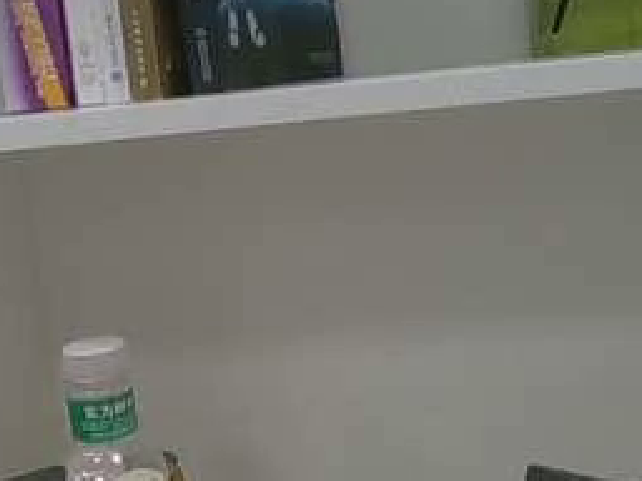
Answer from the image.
### Is the gap between the camera and the spot at pixel x=99, y=269 smaller than 40 inches? Answer in JSON.
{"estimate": true}

### farther from camera: the spot at pixel x=384, y=68 than the spot at pixel x=174, y=101? Answer in JSON.
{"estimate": true}

### From the camera, how far is the spot at pixel x=166, y=103 in inches? A rough figure will do. Answer in JSON.
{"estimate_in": 20}

